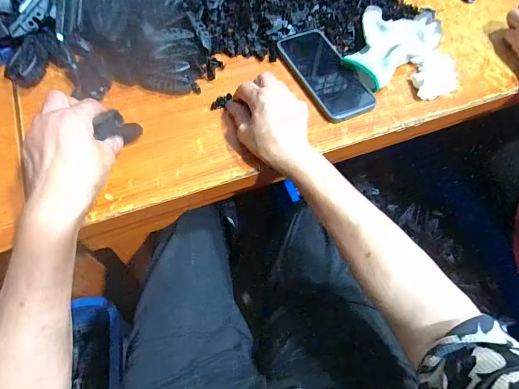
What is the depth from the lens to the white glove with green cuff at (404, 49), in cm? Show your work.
Opposite edges: (342, 59), (453, 59)
Actual size parallel to the image plane ≈ 16.8 cm
Size in pixels = 453 - 342 = 111 px
Focal length ≈ 350 px
Distance = focal length * actual size / size in pixels = 350 * 16.8 / 111 = 53.0 cm
